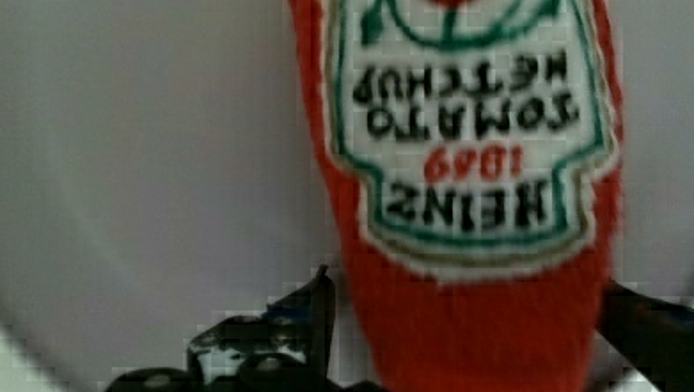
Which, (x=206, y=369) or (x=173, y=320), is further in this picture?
(x=173, y=320)

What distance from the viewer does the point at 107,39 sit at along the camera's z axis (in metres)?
0.163

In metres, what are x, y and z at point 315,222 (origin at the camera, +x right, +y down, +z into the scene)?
(-0.010, 0.008, 0.164)

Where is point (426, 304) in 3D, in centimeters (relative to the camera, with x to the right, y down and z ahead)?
(2.0, 2.7, 13.7)

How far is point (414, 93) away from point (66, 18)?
0.109 meters

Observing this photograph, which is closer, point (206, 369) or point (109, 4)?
point (206, 369)

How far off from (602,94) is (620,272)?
62 millimetres

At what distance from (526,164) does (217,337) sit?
0.079 meters

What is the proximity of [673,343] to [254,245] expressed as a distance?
11.3 cm

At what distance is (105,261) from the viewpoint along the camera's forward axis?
6.57 inches

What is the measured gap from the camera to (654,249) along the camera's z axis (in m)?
0.160

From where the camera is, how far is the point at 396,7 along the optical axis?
123mm

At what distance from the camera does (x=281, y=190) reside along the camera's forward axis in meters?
0.164

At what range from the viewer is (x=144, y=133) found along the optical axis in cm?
16.4

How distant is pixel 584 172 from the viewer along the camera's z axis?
0.419ft

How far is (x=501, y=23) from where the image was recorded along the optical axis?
12.2 centimetres

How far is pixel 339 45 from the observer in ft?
0.413

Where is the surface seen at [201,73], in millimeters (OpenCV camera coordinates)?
(-43, -36, 163)

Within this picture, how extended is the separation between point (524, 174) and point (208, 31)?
99mm

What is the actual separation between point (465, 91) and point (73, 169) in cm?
11.7

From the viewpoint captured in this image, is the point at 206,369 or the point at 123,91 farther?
the point at 123,91
